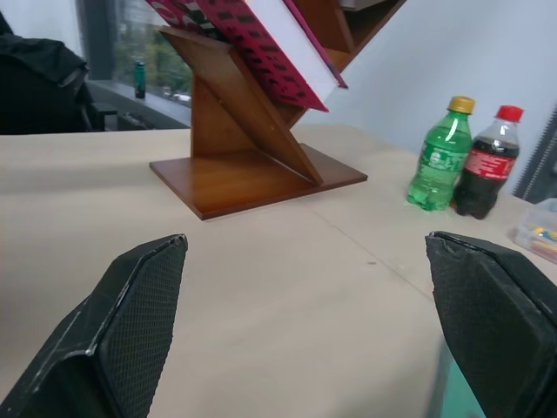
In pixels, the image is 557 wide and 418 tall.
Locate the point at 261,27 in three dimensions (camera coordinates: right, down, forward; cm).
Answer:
(-0.9, -15.4, 28.9)

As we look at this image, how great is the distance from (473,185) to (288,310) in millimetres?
342

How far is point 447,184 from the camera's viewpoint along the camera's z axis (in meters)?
0.47

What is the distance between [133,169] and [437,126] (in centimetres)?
44.9

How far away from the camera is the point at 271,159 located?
589 mm

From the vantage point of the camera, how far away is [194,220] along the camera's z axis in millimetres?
407

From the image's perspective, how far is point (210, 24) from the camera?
35.0 cm

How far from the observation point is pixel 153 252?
0.08 metres

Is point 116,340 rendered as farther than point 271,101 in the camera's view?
No

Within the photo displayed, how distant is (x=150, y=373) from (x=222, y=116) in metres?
0.53

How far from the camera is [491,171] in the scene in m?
0.45

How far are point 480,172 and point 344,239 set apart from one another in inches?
8.77

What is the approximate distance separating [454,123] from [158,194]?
0.41m

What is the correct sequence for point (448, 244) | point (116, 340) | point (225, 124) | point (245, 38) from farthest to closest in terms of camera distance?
point (225, 124), point (245, 38), point (448, 244), point (116, 340)

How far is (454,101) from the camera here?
460 mm

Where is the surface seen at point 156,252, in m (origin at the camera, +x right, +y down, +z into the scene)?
(-0.029, 0.011, 0.083)

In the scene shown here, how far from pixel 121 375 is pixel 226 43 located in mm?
352

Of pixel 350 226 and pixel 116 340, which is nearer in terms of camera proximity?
pixel 116 340

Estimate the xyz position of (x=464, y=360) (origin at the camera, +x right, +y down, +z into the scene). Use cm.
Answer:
(4.5, 3.6, 7.9)

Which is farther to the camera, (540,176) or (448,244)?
(540,176)

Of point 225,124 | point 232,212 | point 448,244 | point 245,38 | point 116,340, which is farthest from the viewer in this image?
point 225,124

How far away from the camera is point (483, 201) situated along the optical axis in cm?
47.1

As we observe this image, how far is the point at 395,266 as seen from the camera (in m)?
0.37
